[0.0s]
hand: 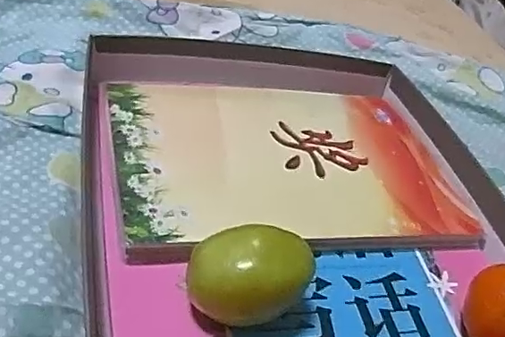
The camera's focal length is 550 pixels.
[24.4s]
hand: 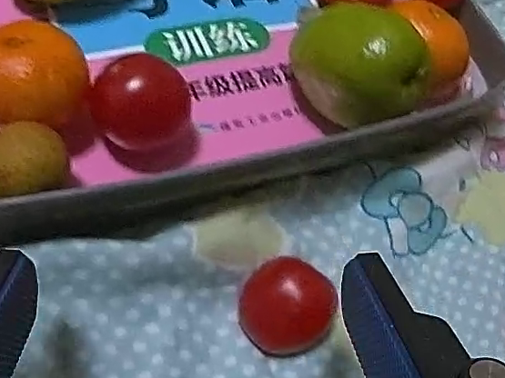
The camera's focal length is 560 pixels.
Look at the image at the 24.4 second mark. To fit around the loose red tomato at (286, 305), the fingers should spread 1.2 inches.
